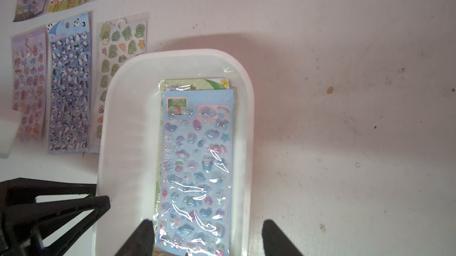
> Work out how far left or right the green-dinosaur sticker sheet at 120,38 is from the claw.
Left 14 cm
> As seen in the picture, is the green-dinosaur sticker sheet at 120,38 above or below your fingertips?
Above
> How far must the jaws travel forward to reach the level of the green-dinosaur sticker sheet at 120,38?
26 cm
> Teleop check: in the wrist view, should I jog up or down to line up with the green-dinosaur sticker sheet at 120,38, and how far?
Up 7 cm
